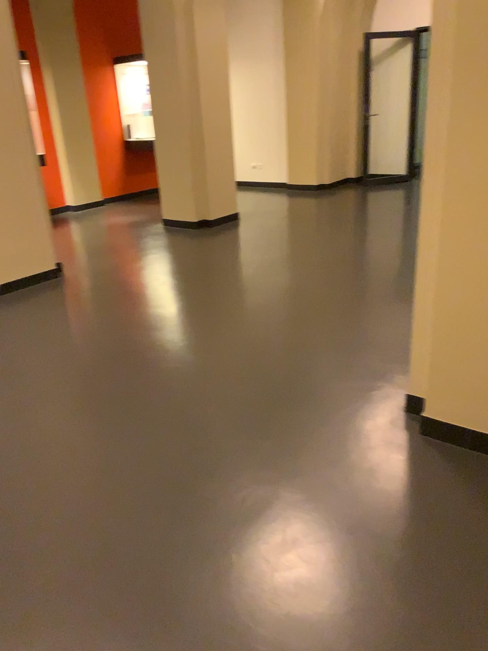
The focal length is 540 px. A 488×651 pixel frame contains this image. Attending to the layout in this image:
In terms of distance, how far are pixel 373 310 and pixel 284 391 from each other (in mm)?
1182

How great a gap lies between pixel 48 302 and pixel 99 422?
6.43ft

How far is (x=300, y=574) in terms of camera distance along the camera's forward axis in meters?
1.68

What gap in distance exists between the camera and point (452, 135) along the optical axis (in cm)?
188

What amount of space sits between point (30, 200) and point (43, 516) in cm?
322

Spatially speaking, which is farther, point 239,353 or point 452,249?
point 239,353

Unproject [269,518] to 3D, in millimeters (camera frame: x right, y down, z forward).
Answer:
(94, 708, 1908)

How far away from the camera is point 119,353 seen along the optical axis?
3275 mm

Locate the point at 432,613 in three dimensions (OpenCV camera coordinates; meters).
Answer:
(0.54, 0.84, 1.53)

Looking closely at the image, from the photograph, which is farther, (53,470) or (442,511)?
(53,470)

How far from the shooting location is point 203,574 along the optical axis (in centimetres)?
170

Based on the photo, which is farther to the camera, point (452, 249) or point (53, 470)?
point (53, 470)

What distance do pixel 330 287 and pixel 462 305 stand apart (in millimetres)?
2134

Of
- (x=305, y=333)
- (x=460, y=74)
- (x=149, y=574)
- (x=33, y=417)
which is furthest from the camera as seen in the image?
(x=305, y=333)

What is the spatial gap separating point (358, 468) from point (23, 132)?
385cm

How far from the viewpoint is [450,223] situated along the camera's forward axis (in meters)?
1.95

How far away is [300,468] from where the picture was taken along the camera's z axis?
85.4 inches

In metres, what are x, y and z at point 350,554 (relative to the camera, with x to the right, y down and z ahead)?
(0.35, 0.76, 1.74)

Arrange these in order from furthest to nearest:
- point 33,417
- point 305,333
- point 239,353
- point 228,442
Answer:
point 305,333 → point 239,353 → point 33,417 → point 228,442

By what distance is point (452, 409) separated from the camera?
2.19 meters

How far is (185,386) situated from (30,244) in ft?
8.30

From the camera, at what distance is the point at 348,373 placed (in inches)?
112

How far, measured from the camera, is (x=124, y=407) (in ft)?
8.82
